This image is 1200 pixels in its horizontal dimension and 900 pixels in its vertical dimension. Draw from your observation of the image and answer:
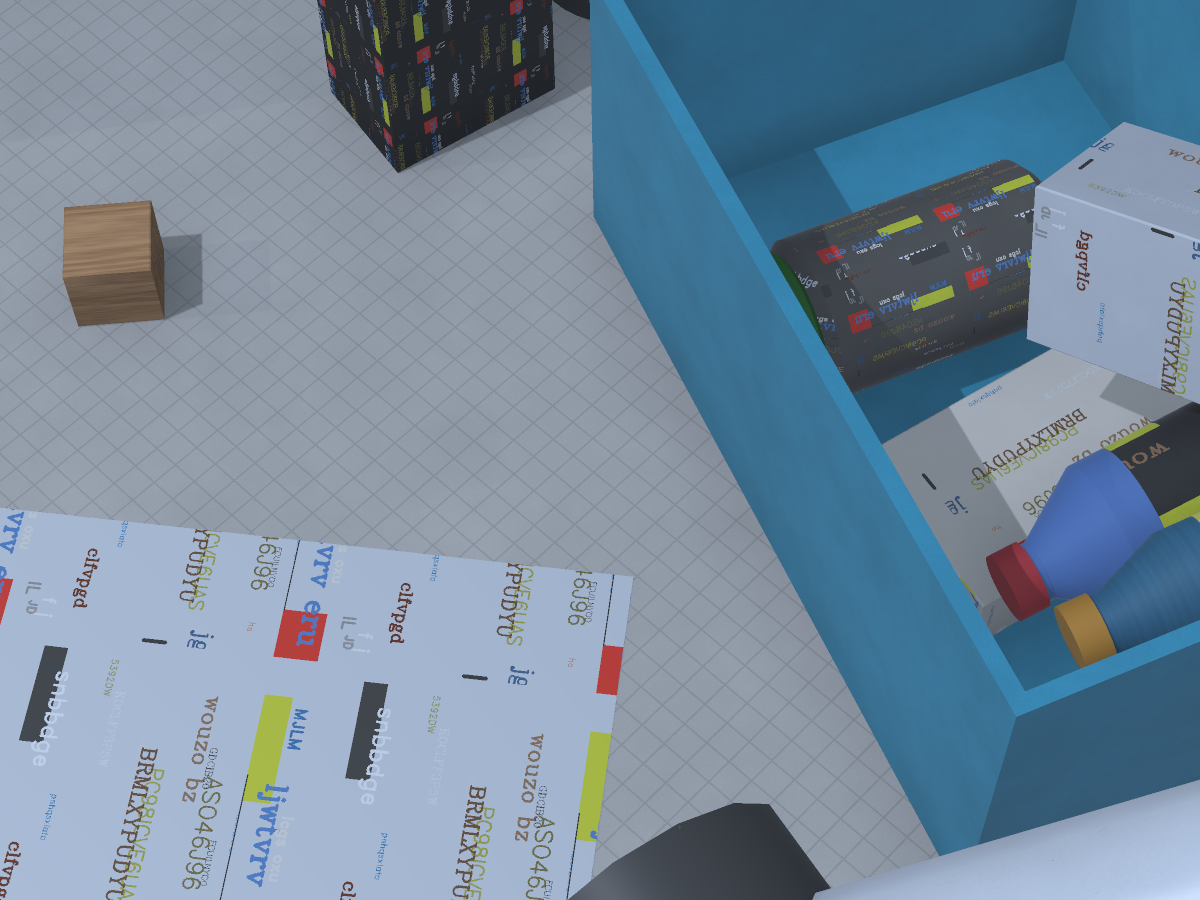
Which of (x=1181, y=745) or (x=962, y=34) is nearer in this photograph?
(x=1181, y=745)

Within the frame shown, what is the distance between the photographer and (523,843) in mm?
1053

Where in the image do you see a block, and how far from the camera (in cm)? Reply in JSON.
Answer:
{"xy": [113, 263], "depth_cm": 116.2}

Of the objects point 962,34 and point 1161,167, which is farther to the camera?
point 962,34

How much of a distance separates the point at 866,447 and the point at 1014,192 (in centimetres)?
22.6

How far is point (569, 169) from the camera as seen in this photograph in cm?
123.9

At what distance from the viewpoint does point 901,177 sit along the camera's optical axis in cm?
123.1

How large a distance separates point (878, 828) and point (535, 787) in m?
0.144

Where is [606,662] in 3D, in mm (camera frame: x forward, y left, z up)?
(1097, -3, -92)

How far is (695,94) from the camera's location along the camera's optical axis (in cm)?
116.5

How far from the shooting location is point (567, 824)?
1.057m

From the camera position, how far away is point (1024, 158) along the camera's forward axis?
1.236 metres

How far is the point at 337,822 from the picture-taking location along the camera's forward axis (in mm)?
1059

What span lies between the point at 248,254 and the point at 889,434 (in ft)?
1.041

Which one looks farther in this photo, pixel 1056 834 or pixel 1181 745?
pixel 1181 745

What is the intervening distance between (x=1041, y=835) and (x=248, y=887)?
0.501 metres

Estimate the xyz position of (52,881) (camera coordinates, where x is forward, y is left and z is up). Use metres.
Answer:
(1.046, 0.225, -0.178)

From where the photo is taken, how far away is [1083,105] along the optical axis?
1.253 meters
